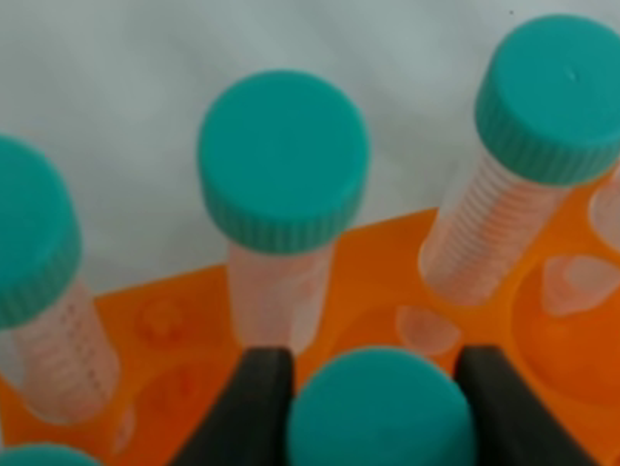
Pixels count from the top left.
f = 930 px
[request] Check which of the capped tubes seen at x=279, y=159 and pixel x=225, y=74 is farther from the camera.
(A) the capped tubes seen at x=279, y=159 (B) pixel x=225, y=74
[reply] B
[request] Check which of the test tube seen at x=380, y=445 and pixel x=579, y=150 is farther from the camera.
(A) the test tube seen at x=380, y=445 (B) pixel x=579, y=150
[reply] B
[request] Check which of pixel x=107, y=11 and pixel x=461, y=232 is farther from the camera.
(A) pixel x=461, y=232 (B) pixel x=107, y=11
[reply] B
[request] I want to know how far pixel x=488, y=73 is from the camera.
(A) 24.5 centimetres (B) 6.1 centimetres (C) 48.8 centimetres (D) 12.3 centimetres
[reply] D
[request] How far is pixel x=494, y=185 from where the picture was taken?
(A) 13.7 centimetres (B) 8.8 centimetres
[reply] A
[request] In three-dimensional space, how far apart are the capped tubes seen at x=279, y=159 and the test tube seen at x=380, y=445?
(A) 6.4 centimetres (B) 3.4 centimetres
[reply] B
